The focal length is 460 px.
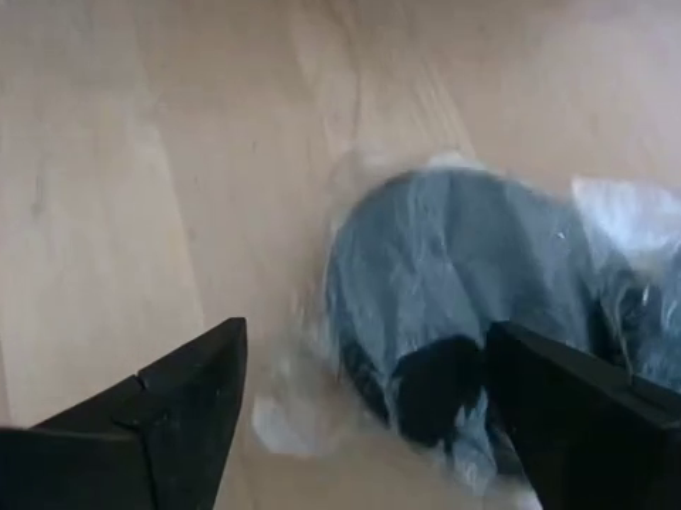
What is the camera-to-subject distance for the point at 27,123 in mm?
127

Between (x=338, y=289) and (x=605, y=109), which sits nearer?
(x=338, y=289)

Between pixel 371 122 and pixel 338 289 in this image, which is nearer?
pixel 338 289

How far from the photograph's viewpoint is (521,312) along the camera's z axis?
0.12 metres

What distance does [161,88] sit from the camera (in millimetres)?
140

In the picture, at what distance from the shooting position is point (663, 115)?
189 mm

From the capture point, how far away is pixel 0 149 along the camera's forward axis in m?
0.12

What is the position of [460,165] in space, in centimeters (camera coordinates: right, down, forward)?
(4.0, -3.0, 15.7)

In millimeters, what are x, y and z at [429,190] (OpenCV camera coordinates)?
(24, -18, 127)

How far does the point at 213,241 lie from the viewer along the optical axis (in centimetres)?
12.8

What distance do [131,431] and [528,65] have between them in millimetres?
186

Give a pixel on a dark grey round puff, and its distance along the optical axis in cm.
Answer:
(458,284), 11.9 cm

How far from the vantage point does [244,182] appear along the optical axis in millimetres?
136

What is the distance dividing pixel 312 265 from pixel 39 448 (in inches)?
3.82

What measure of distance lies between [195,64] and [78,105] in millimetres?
38

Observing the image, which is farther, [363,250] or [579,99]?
[579,99]

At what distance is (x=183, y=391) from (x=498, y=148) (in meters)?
0.14

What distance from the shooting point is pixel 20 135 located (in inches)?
4.93
